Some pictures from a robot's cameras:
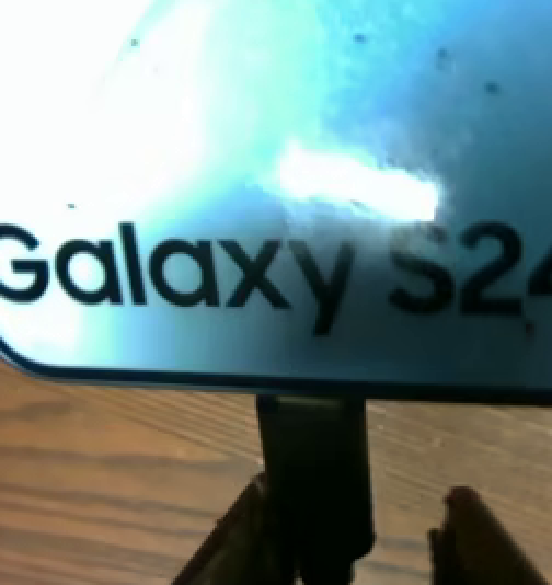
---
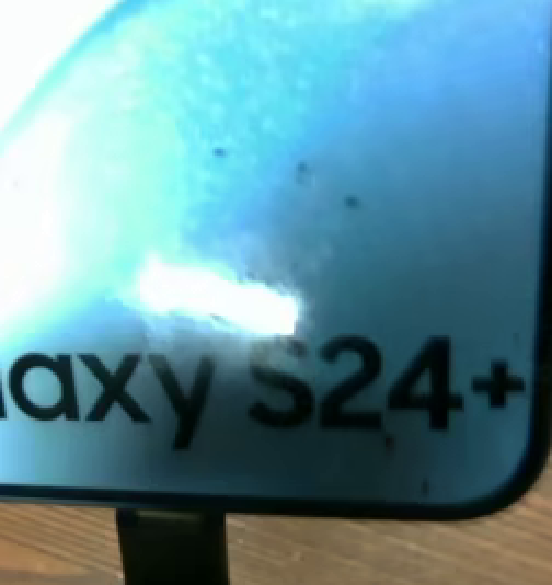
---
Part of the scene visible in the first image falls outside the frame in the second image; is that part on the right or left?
Left.
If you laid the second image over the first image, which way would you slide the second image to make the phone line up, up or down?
Up.
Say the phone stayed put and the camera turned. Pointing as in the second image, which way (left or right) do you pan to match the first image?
Left.
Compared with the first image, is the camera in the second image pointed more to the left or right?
Right.
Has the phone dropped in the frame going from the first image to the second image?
Yes.
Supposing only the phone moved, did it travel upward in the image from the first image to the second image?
No.
